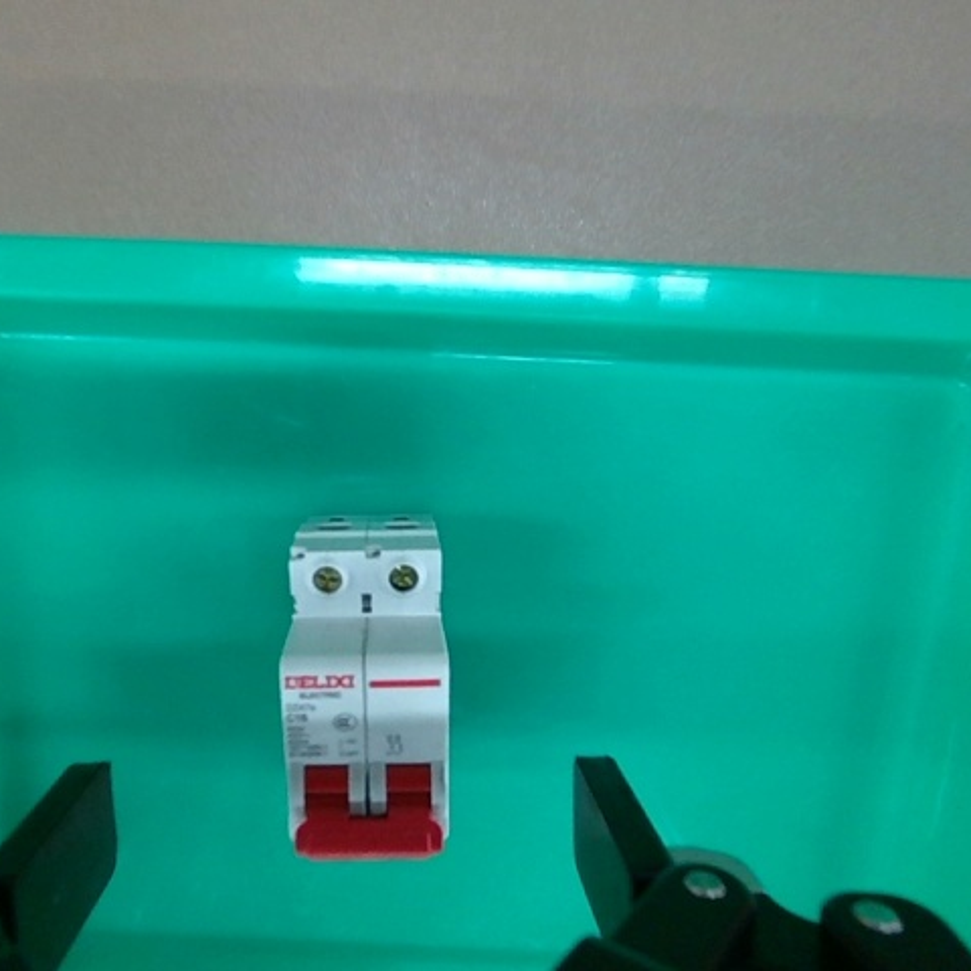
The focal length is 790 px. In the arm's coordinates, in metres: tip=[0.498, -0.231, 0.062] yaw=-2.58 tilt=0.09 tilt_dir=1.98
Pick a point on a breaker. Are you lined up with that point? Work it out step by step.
Breaker: pixel (365, 656)
Spot straight below the gripper: (344, 766)
Gap right in the picture ≈ 0.005 m
Gap up in the picture ≈ 0.023 m
Picture right, in the arm's axes = (cos(yaw), sin(yaw)) = (cos(-2.58), sin(-2.58)) = (-0.846, -0.533)
Picture up, in the arm's axes = (-sin(yaw), cos(yaw)) = (0.533, -0.846)
Move = gap right * picture right + gap up * picture up = 0.005 * (-0.846, -0.533) + 0.023 * (0.533, -0.846) = (0.008, -0.022) m
New position = tip + move = (0.498, -0.231) + (0.008, -0.022) = (0.506, -0.253) m
Distance to move = sqrt(0.008^2 + (-0.022)^2) = 0.023 m
Lined up (within 0.02 m)? 0.023 >= 0.02, so no
